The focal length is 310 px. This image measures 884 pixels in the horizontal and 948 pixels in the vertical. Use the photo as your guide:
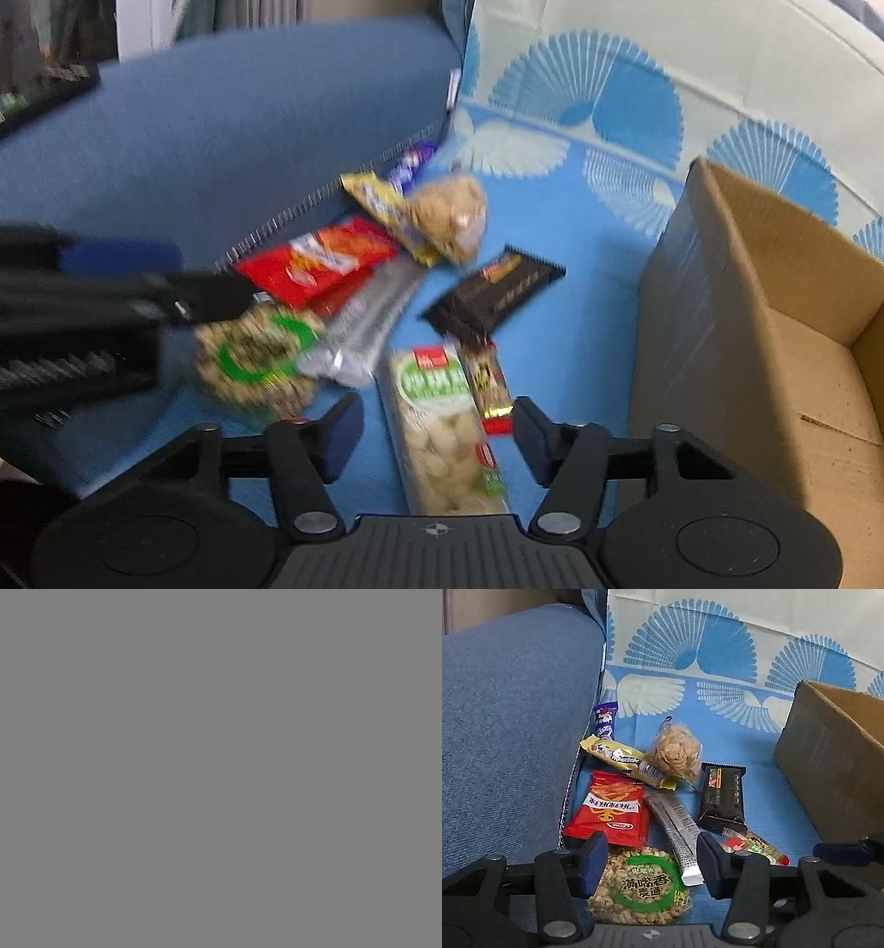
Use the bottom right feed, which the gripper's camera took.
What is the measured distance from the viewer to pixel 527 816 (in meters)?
0.151

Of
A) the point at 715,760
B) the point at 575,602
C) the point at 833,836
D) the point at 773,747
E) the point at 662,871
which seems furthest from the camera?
the point at 575,602

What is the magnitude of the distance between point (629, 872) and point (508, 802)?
12.1 centimetres

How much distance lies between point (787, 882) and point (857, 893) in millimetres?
27

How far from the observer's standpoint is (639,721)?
49.9 centimetres

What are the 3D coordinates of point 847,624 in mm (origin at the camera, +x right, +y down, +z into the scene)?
(452, -348, 606)

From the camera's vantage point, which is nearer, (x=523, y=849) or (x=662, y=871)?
(x=523, y=849)

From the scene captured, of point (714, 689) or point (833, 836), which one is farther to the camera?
point (714, 689)

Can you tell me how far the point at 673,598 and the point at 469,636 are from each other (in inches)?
17.42

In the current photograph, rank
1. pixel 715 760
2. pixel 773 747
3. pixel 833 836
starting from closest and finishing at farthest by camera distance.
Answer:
pixel 833 836
pixel 715 760
pixel 773 747

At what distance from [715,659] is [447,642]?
1.697ft

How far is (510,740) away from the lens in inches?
5.99

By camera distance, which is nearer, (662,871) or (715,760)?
(662,871)

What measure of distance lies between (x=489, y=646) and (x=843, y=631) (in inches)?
29.18

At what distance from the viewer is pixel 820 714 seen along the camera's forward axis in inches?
13.44

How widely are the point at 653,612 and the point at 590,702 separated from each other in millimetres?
265

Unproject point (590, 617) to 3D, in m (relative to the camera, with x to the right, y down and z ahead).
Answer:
(-0.135, -0.283, 0.528)

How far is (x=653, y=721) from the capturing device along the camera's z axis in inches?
19.96

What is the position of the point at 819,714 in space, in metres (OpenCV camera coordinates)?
(0.191, -0.065, 0.343)

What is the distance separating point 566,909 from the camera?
2.67 inches

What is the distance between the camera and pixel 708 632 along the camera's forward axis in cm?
58.8

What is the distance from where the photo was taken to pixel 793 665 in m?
0.632

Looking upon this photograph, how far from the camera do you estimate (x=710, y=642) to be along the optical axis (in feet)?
1.956
